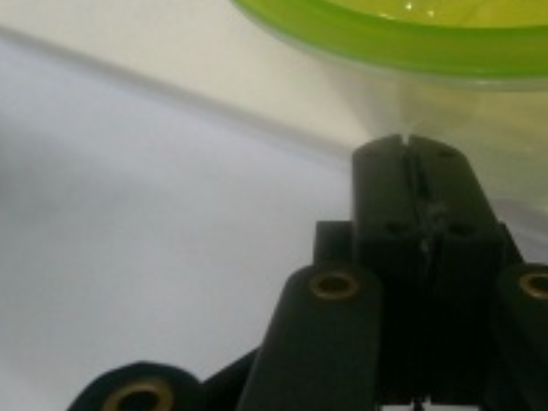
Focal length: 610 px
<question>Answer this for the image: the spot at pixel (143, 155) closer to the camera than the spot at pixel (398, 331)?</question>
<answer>No</answer>
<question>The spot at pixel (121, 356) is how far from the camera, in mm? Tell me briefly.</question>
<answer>The depth is 155mm.</answer>
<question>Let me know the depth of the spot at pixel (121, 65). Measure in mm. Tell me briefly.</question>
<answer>About 190mm.</answer>
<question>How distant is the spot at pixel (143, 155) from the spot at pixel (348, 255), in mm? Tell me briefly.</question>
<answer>Estimated: 113mm.</answer>
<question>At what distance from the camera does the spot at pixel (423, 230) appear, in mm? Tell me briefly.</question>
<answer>About 80mm.</answer>
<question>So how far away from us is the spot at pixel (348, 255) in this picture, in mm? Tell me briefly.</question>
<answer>It's about 86mm away.</answer>
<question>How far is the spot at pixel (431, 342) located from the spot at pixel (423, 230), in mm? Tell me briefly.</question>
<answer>The distance is about 15mm.</answer>
